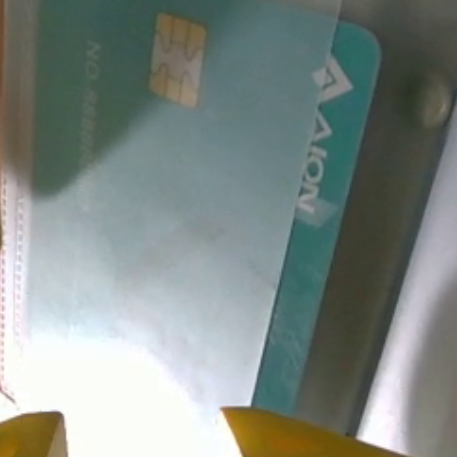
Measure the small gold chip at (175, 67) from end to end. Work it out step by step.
Real span ≈ 1.0 cm
Edges: (171, 100), (182, 20)
Apparent span = √((182 - 171)² + (100 - 20)²) = 81 px
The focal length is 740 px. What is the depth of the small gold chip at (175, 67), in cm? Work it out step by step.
Depth = focal length × real span / apparent span = 740 × 1.0 / 81 = 9.1 cm
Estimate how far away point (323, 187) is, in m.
0.084
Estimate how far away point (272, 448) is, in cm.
7.8
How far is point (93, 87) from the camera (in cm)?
10.7
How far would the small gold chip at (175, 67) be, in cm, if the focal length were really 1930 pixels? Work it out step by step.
Depth = focal length × real span / apparent span = 1930 × 1.0 / 81 = 23.8 cm
